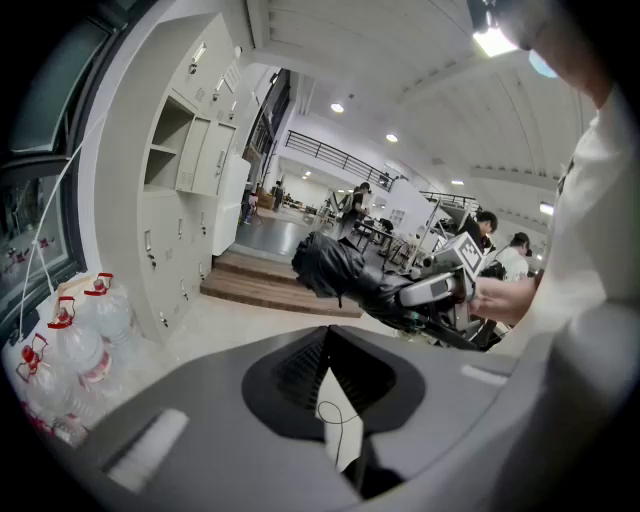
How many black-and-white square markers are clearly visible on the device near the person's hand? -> One marker
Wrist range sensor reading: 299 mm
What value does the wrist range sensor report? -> 299 mm
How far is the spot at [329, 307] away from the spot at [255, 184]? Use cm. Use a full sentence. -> The vector from the spot at [329, 307] to the spot at [255, 184] has a length of 273.4 cm.
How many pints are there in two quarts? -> Four pints
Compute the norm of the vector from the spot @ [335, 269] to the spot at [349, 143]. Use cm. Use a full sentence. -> The Euclidean distance from the spot @ [335, 269] to the spot at [349, 143] measures 734.7 cm.
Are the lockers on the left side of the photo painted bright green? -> No, the lockers are a pale, off-white colour.
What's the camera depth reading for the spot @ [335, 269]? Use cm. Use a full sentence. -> In camera coordinates, the spot @ [335, 269] has a depth of 20.1 cm.
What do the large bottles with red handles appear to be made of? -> They appear to be made of clear plastic.
